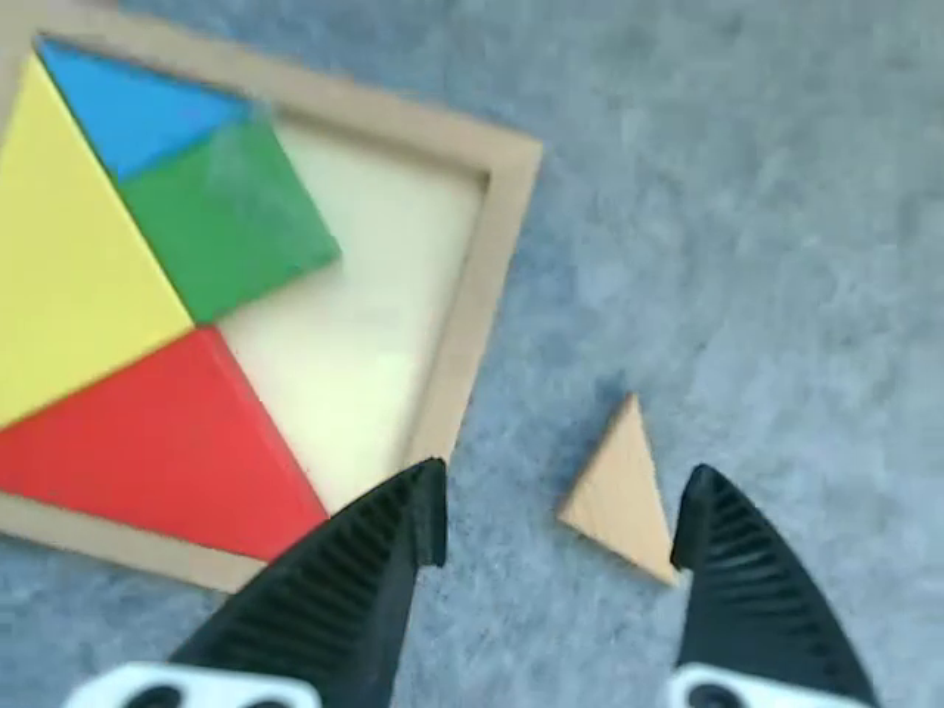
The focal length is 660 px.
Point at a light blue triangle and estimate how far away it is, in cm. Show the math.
Position in the image: (139, 117)
Edge pixels: (114, 178), (147, 69)
Size in pixels = √((147 − 114)² + (178 − 69)²) = 114 px
Physical size ≈ 2.4 cm
Depth = focal length × physical size / size in pixels = 660 × 2.4 / 114 = 13.9 cm
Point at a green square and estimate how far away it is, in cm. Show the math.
Position in the image: (224, 213)
Edge pixels: (190, 149), (268, 291)
Size in pixels = √((268 − 190)² + (291 − 149)²) = 162 px
Physical size ≈ 3.4 cm
Depth = focal length × physical size / size in pixels = 660 × 3.4 / 162 = 13.9 cm
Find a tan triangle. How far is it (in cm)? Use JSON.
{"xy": [614, 502], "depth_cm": 15.5}
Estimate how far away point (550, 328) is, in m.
0.161
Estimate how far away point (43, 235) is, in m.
0.143
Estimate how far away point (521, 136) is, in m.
0.151
